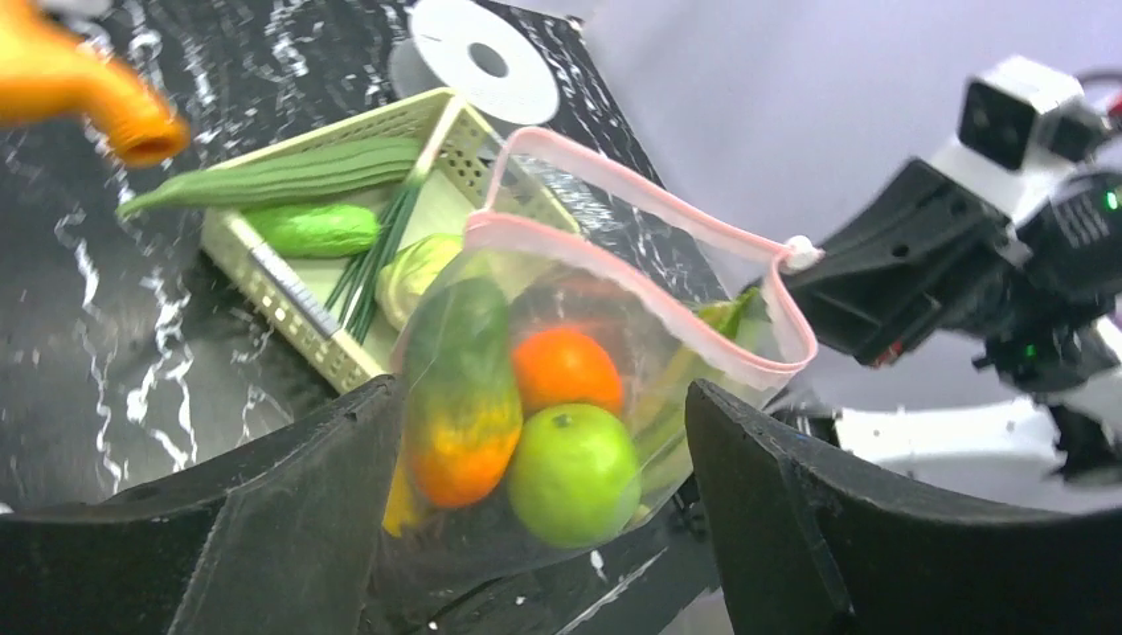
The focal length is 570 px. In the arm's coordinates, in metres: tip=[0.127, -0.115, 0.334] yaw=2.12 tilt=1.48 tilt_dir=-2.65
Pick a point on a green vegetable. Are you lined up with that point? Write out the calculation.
Green vegetable: at (360, 164)
Spot straight below the gripper: (258, 575)
Offset right in the picture ≈ -0.017 m, ignoring height (the point only appears right of the landing spot because of the viewpoint)
Offset up in the picture ≈ 0.317 m
Picture right, in the arm's axes = (cos(yaw), sin(yaw)) = (cos(2.12), sin(2.12)) = (-0.522, 0.853)
Picture up, in the arm's axes = (-sin(yaw), cos(yaw)) = (-0.853, -0.522)
Move = offset right × picture right + offset up × picture up = -0.017 × (-0.522, 0.853) + 0.317 × (-0.853, -0.522) = (-0.262, -0.180) m
Goal = tip + move = (0.127, -0.115) + (-0.262, -0.180) = (-0.135, -0.295) m
Distance to move = √((-0.262)² + (-0.180)²) = 0.318 m
Lined up (within 0.02 m)? 0.318 ≥ 0.02, so no
